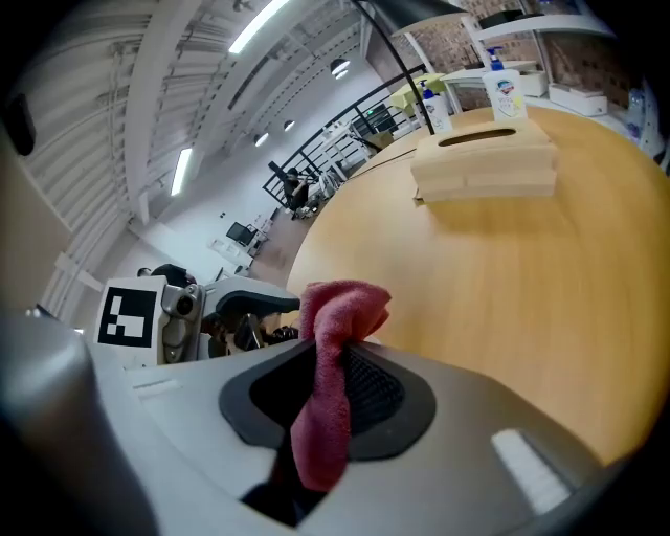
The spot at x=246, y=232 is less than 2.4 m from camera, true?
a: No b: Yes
a
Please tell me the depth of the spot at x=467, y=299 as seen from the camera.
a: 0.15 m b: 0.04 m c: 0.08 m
a
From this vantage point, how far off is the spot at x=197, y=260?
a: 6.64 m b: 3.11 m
b
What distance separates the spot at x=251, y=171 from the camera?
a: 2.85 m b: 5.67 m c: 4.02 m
c
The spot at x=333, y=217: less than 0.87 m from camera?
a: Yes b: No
a
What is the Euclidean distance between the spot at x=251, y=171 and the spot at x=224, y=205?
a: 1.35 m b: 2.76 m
a
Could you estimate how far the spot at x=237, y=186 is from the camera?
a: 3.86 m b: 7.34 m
a
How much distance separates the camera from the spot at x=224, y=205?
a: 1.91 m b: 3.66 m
b
